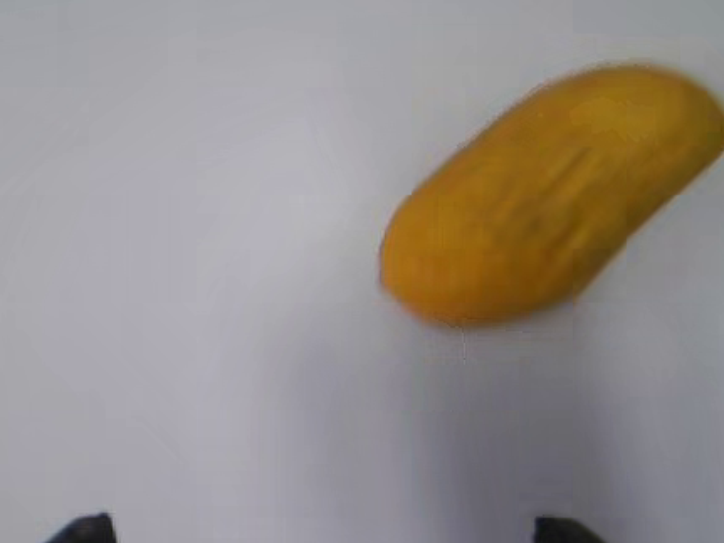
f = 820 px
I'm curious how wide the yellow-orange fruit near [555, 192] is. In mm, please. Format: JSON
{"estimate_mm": 53}
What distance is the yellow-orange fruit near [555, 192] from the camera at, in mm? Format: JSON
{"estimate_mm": 230}
